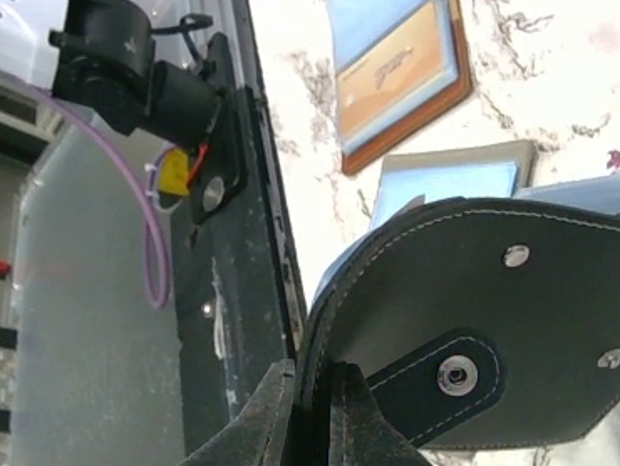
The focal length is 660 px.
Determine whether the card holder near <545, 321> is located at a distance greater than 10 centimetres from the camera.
Yes.
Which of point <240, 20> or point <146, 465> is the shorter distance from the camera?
point <146, 465>
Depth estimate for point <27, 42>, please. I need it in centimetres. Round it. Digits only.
49
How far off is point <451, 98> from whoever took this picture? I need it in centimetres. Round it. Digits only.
38
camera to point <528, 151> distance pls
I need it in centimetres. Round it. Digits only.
33
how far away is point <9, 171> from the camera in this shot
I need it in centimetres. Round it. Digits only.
291
